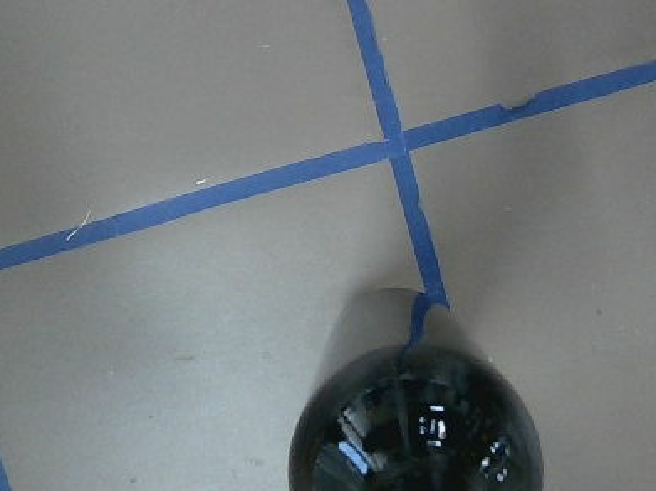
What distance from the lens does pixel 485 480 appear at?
20.2cm

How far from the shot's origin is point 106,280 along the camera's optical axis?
0.391 m

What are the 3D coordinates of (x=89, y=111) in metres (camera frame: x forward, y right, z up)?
(0.383, -0.113, 0.064)

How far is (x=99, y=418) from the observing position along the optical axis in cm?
39.8

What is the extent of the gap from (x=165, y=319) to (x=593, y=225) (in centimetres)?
21.6

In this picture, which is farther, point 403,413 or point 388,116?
point 388,116

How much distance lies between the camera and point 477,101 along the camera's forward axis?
0.371m

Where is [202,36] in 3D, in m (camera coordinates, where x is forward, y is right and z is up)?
(0.376, -0.059, 0.099)

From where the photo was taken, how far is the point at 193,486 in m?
0.399

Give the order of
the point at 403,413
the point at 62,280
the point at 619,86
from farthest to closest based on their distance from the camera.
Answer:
the point at 62,280
the point at 619,86
the point at 403,413

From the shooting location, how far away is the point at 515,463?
0.210 m

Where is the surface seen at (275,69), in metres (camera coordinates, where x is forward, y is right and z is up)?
(0.375, -0.024, 0.084)

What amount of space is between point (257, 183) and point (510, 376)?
0.158 metres

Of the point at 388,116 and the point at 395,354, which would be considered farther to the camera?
the point at 388,116

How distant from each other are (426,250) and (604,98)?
113mm

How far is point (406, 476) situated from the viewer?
0.194 metres

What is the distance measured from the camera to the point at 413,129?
14.74 inches

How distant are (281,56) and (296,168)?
2.10 inches

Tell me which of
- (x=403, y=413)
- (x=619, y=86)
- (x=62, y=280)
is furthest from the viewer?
(x=62, y=280)

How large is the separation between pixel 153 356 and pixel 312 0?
0.190 metres

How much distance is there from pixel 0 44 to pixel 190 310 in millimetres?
154

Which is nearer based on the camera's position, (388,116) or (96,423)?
(388,116)

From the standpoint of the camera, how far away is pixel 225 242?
1.264ft
